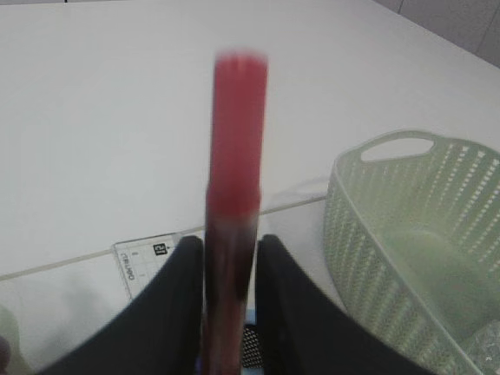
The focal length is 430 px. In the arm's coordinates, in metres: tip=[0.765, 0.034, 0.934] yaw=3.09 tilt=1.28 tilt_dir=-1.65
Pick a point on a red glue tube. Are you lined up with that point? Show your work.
Red glue tube: at (235, 175)
Where the gripper would land if lowered straight down: (230, 264)
Offset right in the image: about -0.003 m
Offset up in the image: about -0.001 m
Image right, in the arm's axes = (cos(yaw), sin(yaw)) = (cos(3.09), sin(3.09)) = (-0.999, 0.052)
Image up, in the arm's axes = (-sin(yaw), cos(yaw)) = (-0.052, -0.999)
Move = offset right * image right + offset up * image up = -0.003 * (-0.999, 0.052) + (-0.001) * (-0.052, -0.999) = (0.003, 0.001) m
New position = tip + move = (0.765, 0.034) + (0.003, 0.001) = (0.768, 0.035) m
Distance to move = sqrt(0.003^2 + 0.001^2) = 0.003 m
Lined up (within 0.02 m)? 0.003 < 0.02, so yes
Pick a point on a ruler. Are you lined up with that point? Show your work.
Ruler: at (148, 258)
Where the gripper would land if lowered straight down: (230, 264)
Offset right in the image: about -0.044 m
Offset up in the image: about 0.142 m
Image right, in the arm's axes = (cos(yaw), sin(yaw)) = (cos(3.09), sin(3.09)) = (-0.999, 0.052)
Image up, in the arm's axes = (-sin(yaw), cos(yaw)) = (-0.052, -0.999)
Move = offset right * image right + offset up * image up = -0.044 * (-0.999, 0.052) + 0.142 * (-0.052, -0.999) = (0.037, -0.144) m
New position = tip + move = (0.765, 0.034) + (0.037, -0.144) = (0.802, -0.110) m
Distance to move = sqrt(0.037^2 + (-0.144)^2) = 0.149 m
Lined up (within 0.02 m)? 0.149 >= 0.02, so no
